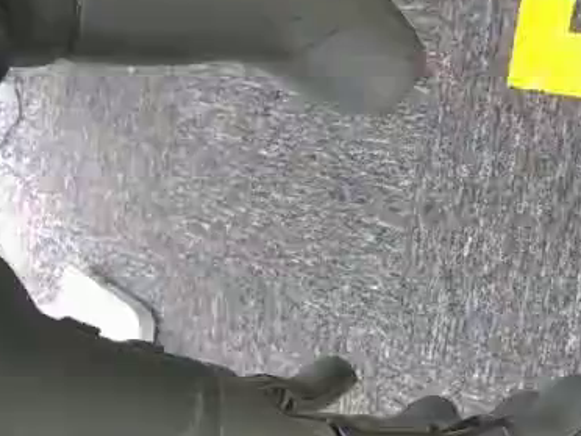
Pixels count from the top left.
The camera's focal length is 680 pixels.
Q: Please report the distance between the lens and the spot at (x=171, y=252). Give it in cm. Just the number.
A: 108.0
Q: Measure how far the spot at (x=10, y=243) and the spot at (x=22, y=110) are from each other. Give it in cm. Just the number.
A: 27.3
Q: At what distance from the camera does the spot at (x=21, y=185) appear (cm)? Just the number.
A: 148.2
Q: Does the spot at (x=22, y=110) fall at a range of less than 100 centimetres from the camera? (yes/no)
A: no
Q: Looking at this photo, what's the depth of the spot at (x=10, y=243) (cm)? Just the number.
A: 151.9
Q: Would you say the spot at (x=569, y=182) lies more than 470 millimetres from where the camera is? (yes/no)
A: yes
